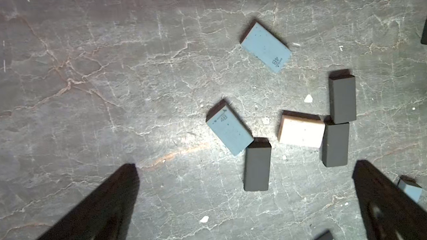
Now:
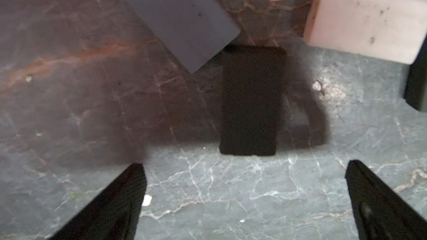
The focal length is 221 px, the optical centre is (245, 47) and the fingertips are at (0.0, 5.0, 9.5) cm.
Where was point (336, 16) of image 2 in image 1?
[289, 132]
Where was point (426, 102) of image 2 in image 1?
[327, 162]
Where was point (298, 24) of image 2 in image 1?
[275, 132]
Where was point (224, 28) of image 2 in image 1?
[248, 138]
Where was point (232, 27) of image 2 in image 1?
[250, 138]
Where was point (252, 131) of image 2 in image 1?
[258, 179]
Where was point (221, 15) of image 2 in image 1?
[247, 134]
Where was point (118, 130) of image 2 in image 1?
[197, 182]
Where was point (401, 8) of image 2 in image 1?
[312, 127]
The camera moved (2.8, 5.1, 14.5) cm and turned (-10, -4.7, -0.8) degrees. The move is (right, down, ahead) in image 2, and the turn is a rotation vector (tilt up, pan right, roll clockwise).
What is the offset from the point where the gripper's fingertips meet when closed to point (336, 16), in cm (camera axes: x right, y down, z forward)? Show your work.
In image 1: (289, 132)
Lens distortion: small, but non-square pixels can throw off triangulation
Estimated depth ~ 8.1 cm
Right of the camera = (x - centre x) * depth / focal length = (336 - 245) * 8.1 / 221 = 3.3 cm
Down from the camera = (y - centre y) * depth / focal length = (16 - 47) * 8.1 / 221 = -1.1 cm
Offset = (right, down, depth) - fingertips = (3.3, -1.1, 8.1) - (0.0, 5.0, 9.5) = (3.3, -6.1, -1.4) cm
Between the fingers? no
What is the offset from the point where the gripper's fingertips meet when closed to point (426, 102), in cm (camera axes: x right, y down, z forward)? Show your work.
In image 1: (327, 162)
Lens distortion: small
Corrected for the turn = (327, 162) rotated by (10, 4.7, 0.8) degrees = (340, 121)
Parallax in x = 340 - 426 = -86 px
Pixels from centre = 340 - 245 = 95 px
Depth = (focal length * move right - pixels from centre * move ahead) / parallax = (221 * 2.8 - 95 * 14.5) / (-86) = (618.8 - 1377.5) / (-86) = -758.7 / (-86) = 8.8 cm
Right of the camera = (x - centre x) * depth / focal length = (426 - 245) * 8.8 / 221 = 7.2 cm
Down from the camera = (y - centre y) * depth / focal length = (102 - 47) * 8.8 / 221 = 2.2 cm
Offset = (right, down, depth) - fingertips = (7.2, 2.2, 8.8) - (0.0, 5.0, 9.5) = (7.2, -2.8, -0.7) cm
Between the fingers? no
